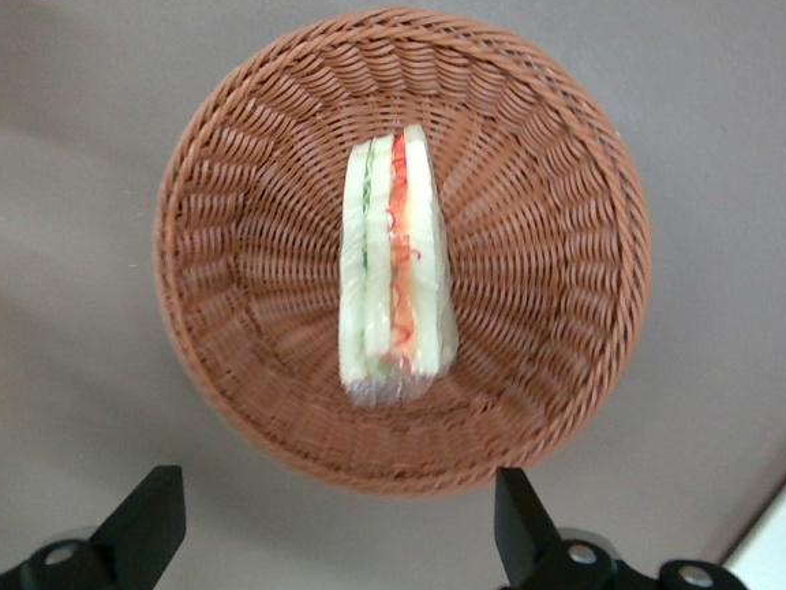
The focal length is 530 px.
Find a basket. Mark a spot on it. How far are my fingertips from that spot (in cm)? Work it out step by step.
Where the fingertips would meet: at (343, 474), depth ~ 16.3 cm
Basket: at (244, 148), depth ~ 32.5 cm
Forward = object depth - fingertip depth = 32.5 - 16.3 = 16.2 cm
Right of the fingertips ~ -7.3 cm
Down from the fingertips ~ -14.9 cm
Distance = sqrt(forward**2 + right**2 + down**2) = sqrt(16.2**2 + (-7.3)**2 + (-14.9)**2) = 23.2 cm
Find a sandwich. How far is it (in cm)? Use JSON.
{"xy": [399, 264], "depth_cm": 26.4}
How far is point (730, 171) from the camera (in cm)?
32.3
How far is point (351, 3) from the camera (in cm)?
32.3
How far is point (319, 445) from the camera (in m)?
0.364
